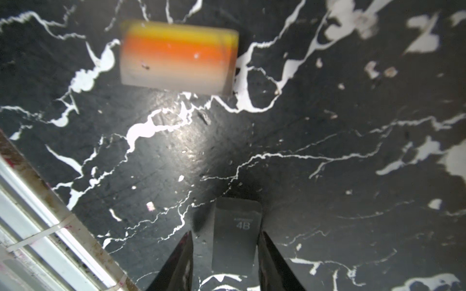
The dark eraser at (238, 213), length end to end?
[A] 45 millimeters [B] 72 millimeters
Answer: A
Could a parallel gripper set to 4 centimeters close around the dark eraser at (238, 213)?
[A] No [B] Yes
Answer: B
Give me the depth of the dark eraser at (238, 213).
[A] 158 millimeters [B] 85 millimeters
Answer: B
